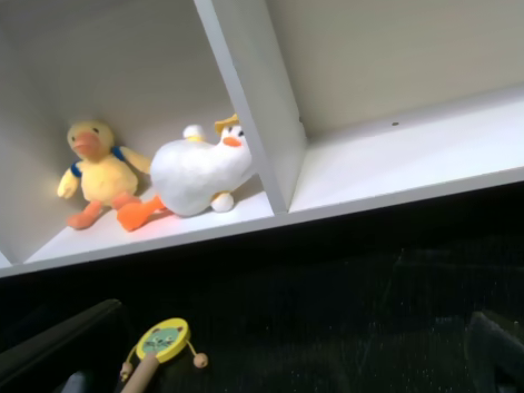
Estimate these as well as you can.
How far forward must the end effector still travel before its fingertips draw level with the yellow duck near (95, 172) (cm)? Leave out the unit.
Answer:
33
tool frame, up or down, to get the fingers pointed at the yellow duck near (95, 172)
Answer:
down
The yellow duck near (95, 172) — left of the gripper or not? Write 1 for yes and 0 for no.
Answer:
1
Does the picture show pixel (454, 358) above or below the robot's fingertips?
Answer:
below
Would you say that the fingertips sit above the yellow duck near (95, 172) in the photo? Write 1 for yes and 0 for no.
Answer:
0
